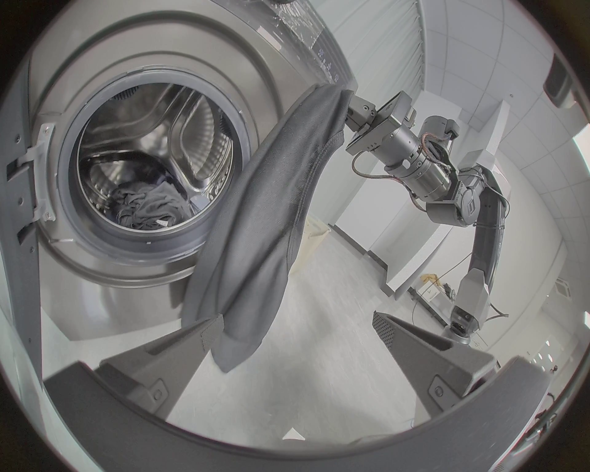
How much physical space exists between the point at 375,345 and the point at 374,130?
1123 millimetres

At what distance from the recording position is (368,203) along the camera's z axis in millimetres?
2272

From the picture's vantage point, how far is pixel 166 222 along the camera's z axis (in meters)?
0.305

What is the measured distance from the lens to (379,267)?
7.485 feet

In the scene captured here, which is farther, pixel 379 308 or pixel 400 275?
pixel 400 275

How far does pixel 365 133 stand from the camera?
0.530 ft

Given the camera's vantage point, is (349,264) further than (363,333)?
Yes

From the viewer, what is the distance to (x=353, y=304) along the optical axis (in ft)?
3.518

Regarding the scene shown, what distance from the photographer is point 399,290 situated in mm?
1549

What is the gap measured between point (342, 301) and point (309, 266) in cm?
35.5

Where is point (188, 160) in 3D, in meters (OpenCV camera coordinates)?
(-0.337, -0.241, 0.422)

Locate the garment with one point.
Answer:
[264, 233]

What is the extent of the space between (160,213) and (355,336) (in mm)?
1052

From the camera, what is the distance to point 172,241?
287 millimetres

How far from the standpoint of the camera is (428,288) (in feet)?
5.717

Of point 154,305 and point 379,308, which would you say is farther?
point 379,308

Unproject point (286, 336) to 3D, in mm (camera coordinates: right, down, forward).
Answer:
(-34, 427, 605)

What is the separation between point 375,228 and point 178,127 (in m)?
2.510
